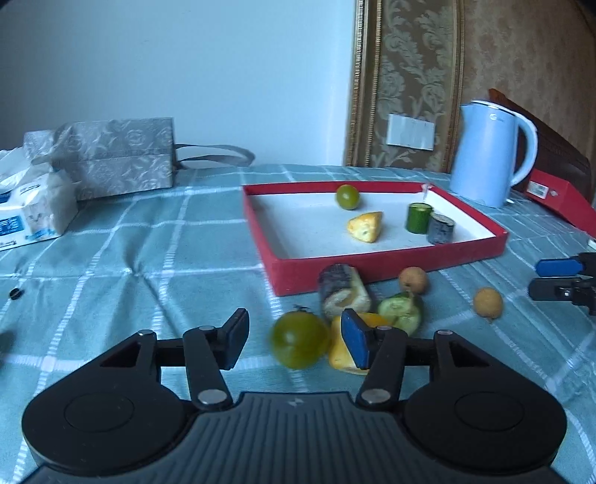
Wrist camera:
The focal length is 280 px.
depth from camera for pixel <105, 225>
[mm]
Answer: ~299 mm.
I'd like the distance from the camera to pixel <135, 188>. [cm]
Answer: ~37.9 cm.
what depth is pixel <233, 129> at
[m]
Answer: ~0.664 m.
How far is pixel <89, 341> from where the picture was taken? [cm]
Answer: ~15.0 cm.
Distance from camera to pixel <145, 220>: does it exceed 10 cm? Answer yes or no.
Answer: Yes.
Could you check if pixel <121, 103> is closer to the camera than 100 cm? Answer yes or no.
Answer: Yes.
